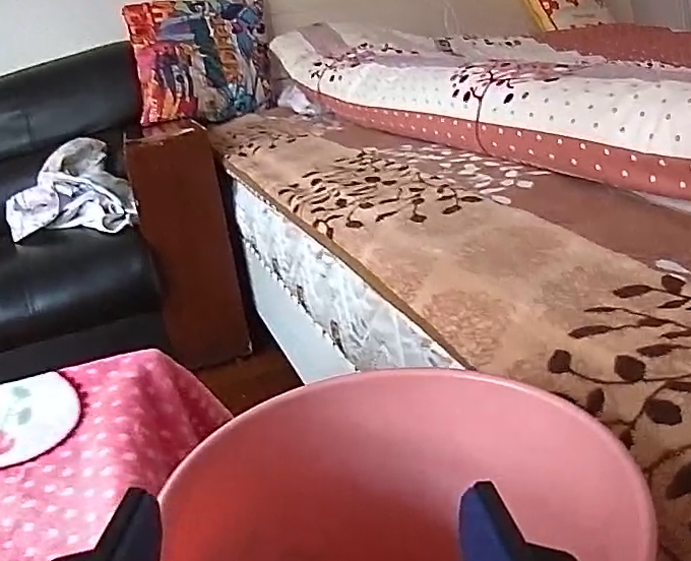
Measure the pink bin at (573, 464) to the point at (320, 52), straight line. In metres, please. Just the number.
1.366

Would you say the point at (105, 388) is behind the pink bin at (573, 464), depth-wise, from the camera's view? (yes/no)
Yes.

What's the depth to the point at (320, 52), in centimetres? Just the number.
148.1

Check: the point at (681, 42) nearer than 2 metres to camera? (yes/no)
Yes.

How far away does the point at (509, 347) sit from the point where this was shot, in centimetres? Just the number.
43.9

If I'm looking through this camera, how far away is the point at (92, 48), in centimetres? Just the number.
168.7

